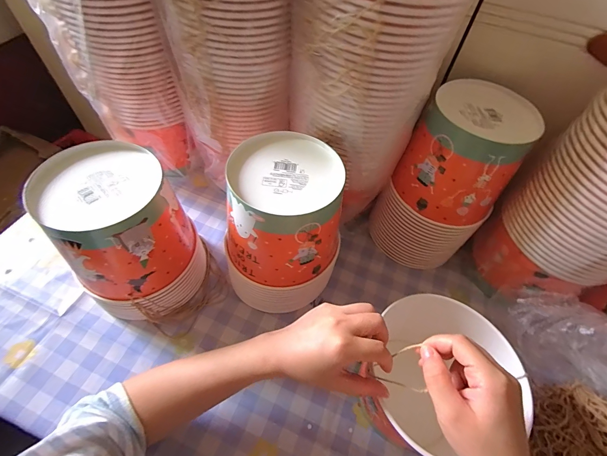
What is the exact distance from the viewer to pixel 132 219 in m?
0.32

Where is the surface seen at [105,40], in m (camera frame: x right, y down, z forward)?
(-0.242, -0.229, 0.380)

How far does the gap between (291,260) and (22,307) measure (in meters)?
0.41

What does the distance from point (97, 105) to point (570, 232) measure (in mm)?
651

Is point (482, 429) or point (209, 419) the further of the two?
point (209, 419)

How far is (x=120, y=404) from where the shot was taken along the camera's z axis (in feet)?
1.03

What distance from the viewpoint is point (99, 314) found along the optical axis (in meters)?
0.46

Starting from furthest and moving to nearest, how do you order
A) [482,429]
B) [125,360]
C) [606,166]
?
[125,360] → [606,166] → [482,429]

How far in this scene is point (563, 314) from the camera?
41.3 centimetres

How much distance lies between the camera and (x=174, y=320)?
0.45 metres

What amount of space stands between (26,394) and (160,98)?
424 mm

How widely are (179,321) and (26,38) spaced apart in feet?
2.98

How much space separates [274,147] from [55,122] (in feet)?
4.03

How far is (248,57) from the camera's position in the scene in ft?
1.19

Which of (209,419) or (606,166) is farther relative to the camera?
(209,419)

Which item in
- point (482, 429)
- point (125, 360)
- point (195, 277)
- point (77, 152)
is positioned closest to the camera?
point (482, 429)

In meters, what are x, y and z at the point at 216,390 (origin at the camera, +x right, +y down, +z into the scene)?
(-0.088, 0.164, 0.315)

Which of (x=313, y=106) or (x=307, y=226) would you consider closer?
(x=307, y=226)

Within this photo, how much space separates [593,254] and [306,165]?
34.2 centimetres

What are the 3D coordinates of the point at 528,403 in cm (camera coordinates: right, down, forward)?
(22.4, 17.5, 31.1)

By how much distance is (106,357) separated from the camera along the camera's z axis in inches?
16.52

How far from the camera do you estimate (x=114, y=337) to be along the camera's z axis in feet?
1.43

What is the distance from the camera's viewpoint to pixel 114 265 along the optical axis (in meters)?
0.34
